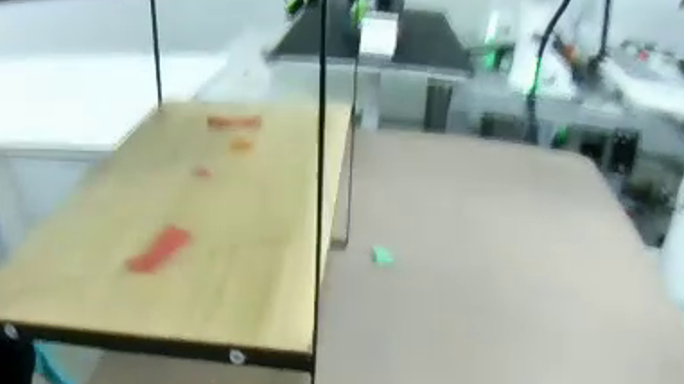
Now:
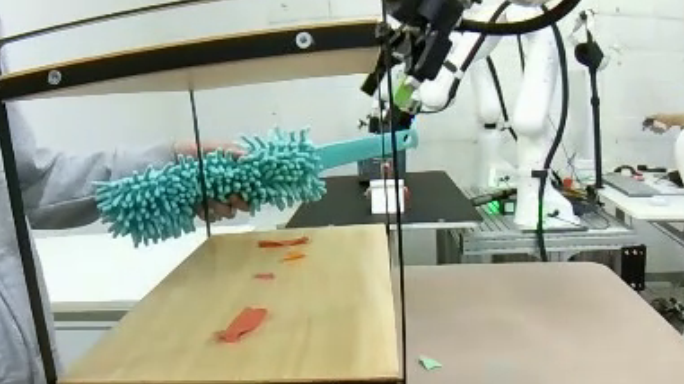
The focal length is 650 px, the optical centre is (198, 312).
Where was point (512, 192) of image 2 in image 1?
[510, 49]
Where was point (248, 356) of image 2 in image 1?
[158, 296]
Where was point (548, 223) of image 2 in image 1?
[542, 89]
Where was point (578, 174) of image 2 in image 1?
[582, 43]
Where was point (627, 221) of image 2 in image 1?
[625, 103]
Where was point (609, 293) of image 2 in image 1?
[590, 197]
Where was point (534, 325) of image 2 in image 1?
[503, 224]
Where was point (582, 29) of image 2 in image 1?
out of view
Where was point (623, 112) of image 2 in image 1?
out of view
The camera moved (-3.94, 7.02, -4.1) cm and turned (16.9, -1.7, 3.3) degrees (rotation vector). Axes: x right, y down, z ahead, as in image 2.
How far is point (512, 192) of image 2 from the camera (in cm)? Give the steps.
In image 1: (510, 49)
Lens distortion: too large to triangulate
Depth ≈ 219.3 cm
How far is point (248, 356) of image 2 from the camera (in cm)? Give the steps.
In image 1: (158, 296)
Lens distortion: small
Without the rotation = (158, 296) rotated by (-16.9, 1.7, -3.3) degrees = (181, 494)
Disparity in y = 494 - 356 = 138 px
Pixels from centre = 494 - 312 = 182 px
Depth = (focal length · move down - pixels from centre · move ahead) / disparity = (650 · 7.02 - 182 · (-4.1)) / 138 = (4563 - (-746.2)) / 138 = 5309.2 / 138 = 38.5 cm
